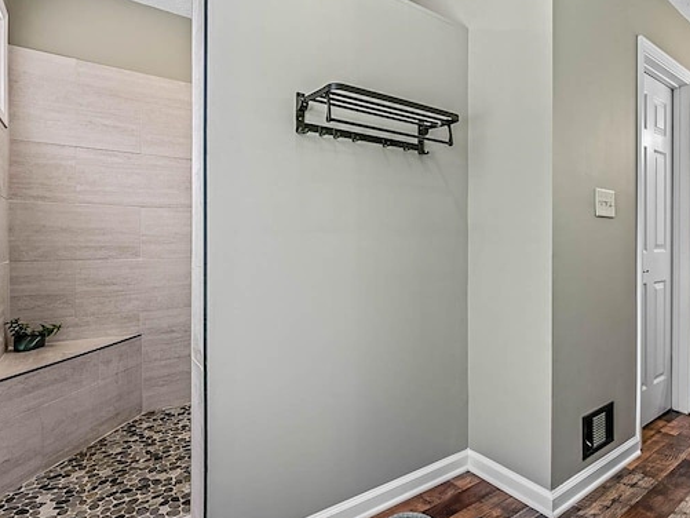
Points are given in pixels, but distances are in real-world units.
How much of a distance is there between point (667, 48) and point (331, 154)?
2240mm

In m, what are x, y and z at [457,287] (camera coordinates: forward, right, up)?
(2.16, 0.57, -0.14)

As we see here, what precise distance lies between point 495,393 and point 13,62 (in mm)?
3147

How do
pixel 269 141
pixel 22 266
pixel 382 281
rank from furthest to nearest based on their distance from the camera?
pixel 22 266 > pixel 382 281 > pixel 269 141

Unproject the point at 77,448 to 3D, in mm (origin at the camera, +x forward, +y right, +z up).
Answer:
(2391, -1424, -1014)

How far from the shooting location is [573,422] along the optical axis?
191 centimetres

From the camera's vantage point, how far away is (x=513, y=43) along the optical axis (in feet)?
6.41

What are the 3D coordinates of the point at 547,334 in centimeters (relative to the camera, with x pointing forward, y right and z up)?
(182, 87, -32)

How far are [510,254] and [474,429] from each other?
0.92 m

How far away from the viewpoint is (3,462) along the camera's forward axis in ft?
6.68

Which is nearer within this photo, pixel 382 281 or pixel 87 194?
pixel 382 281

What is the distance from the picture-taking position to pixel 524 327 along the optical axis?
192 centimetres

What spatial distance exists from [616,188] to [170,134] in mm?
2744

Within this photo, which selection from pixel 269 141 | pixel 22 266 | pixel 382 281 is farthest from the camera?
pixel 22 266

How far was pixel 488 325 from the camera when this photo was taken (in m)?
2.10

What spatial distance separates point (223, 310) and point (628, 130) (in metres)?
2.17

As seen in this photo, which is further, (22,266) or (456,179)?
(22,266)

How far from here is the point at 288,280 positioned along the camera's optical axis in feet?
5.43

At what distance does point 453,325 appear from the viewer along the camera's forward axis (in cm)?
215

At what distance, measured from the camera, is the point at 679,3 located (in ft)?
8.08

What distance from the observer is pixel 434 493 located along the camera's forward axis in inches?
78.4

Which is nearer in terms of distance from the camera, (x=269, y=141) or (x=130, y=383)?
(x=269, y=141)

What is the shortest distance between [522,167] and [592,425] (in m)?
1.27
